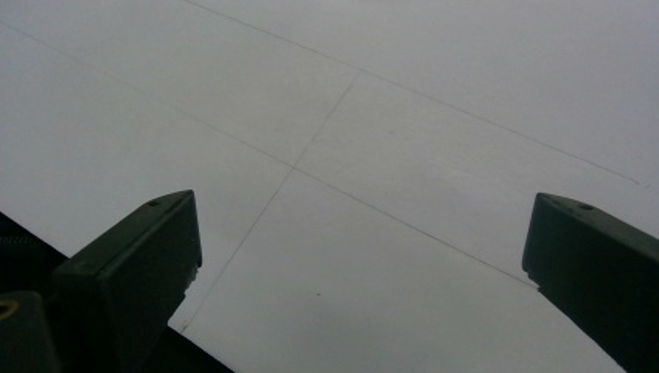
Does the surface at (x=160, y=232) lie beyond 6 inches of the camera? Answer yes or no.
No
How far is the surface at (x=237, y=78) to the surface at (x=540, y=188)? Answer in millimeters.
It comes to 211 millimeters.
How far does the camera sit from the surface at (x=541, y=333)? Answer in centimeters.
It's about 16.7 centimeters away.
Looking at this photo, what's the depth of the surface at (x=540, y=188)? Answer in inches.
About 7.9 inches.
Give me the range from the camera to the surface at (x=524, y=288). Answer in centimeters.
Looks like 17.7 centimeters.
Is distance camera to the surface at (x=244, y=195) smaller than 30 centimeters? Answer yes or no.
Yes
